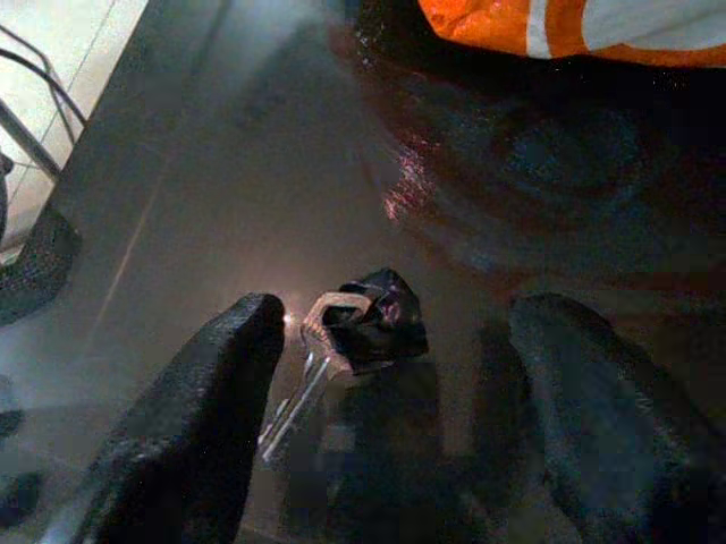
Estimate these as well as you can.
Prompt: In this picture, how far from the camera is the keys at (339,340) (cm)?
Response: In camera coordinates, the keys at (339,340) has a depth of 10.6 centimeters.

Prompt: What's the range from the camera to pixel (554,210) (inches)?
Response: The range from the camera to pixel (554,210) is 6.6 inches.

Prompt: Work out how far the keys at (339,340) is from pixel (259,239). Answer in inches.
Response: The distance from the keys at (339,340) to pixel (259,239) is 3.6 inches.

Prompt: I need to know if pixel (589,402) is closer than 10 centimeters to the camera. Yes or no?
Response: Yes

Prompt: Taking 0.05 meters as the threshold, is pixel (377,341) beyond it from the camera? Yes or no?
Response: Yes

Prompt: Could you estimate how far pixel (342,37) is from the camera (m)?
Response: In camera coordinates, pixel (342,37) has a depth of 0.210 meters.

